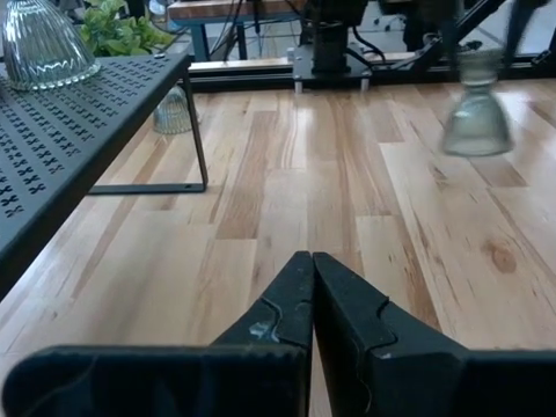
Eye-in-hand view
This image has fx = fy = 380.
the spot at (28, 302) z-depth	29.1 cm
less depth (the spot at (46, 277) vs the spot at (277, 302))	the spot at (277, 302)
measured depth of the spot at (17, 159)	18.8 cm
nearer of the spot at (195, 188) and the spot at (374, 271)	the spot at (374, 271)
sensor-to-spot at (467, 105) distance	38.5 cm
